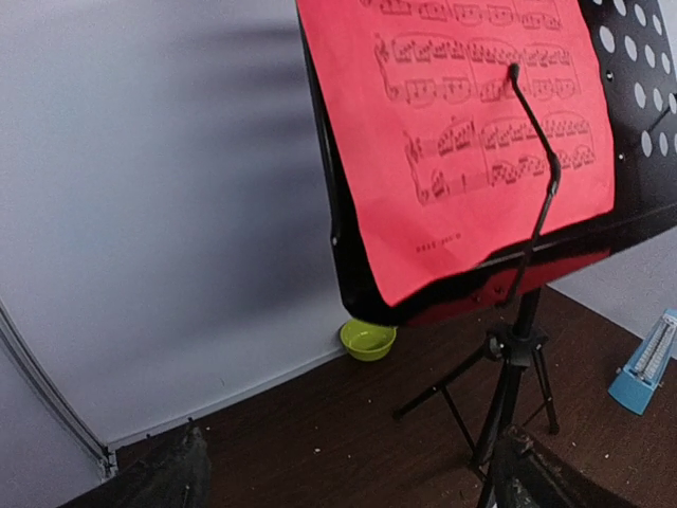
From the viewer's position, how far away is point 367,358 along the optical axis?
698 millimetres

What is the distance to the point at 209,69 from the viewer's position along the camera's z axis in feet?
1.42

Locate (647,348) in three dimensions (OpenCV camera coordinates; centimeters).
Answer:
(54.7, 15.3, 47.8)

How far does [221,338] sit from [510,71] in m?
0.59

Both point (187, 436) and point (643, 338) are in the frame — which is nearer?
point (187, 436)

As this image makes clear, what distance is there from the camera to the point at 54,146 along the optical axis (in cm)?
35.4

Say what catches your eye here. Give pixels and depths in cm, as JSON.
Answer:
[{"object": "small green bowl", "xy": [368, 339], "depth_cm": 76.0}]

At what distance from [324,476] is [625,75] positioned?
2.077ft

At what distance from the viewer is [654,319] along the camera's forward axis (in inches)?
25.67

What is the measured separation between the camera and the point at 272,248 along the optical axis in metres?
0.59

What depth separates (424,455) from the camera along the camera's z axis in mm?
517

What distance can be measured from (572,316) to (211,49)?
93.8cm

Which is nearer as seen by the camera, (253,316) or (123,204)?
(123,204)

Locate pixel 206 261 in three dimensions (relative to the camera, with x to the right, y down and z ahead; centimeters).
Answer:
(-22.6, -0.4, 54.3)

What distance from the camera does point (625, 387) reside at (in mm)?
511

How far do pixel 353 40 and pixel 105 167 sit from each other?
44.1cm

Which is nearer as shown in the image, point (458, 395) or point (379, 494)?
point (379, 494)

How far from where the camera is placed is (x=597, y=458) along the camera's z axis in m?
0.44
